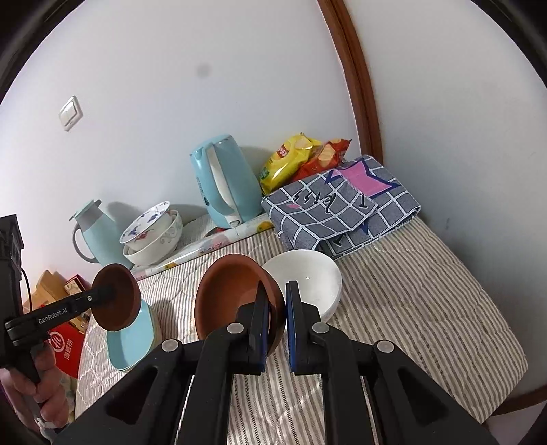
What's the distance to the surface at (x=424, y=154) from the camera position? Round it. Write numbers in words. thirty-nine centimetres
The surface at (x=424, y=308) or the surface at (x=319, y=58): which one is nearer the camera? the surface at (x=424, y=308)
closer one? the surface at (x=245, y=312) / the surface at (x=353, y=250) the surface at (x=245, y=312)
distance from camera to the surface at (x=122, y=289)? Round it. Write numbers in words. eighteen centimetres
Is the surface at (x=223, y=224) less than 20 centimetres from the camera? nope
